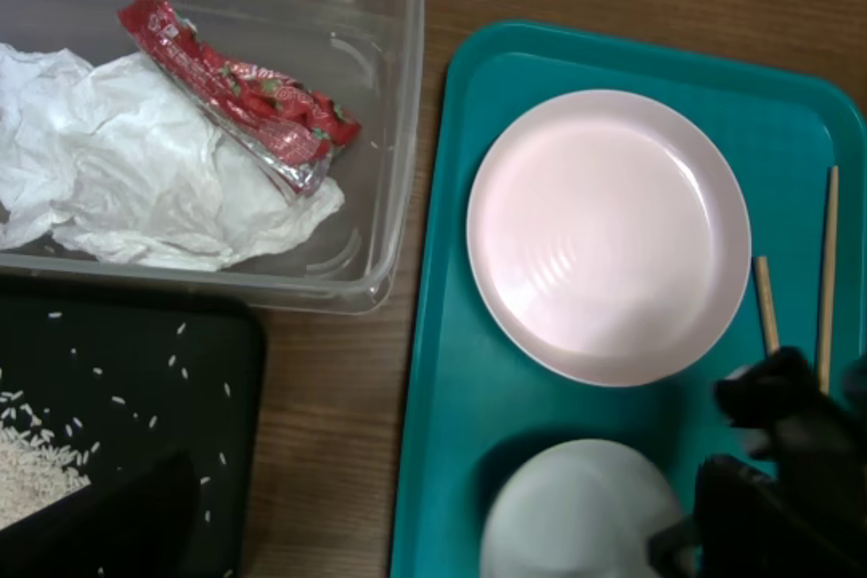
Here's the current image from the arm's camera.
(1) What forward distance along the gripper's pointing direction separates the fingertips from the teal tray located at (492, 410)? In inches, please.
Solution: 7.4 inches
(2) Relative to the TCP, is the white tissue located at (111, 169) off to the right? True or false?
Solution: false
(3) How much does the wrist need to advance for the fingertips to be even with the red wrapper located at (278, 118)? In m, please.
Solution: 0.228 metres
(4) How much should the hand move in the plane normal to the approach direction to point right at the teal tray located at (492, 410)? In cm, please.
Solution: right by 2.7 centimetres, down by 13.7 centimetres
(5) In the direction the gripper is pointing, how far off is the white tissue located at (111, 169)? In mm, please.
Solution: 207 millimetres
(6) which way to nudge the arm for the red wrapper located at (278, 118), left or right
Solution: left
